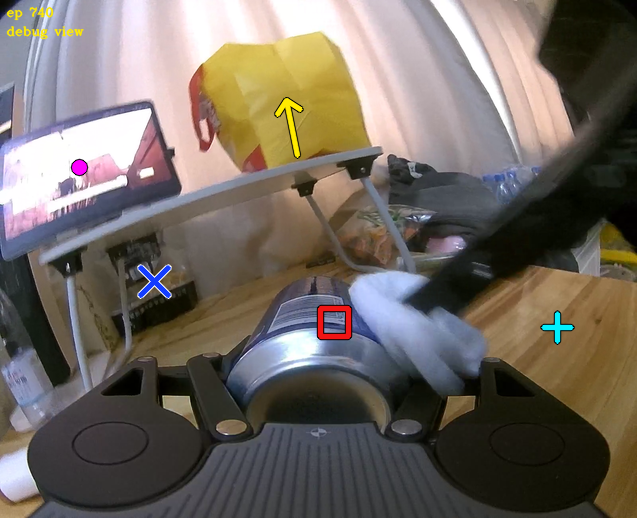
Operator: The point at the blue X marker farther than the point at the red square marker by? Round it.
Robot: 0.54 m
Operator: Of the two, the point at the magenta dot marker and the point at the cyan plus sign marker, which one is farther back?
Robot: the point at the magenta dot marker
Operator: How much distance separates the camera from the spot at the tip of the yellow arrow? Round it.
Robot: 0.35 m
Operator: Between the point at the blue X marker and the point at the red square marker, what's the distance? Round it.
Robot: 0.67 m
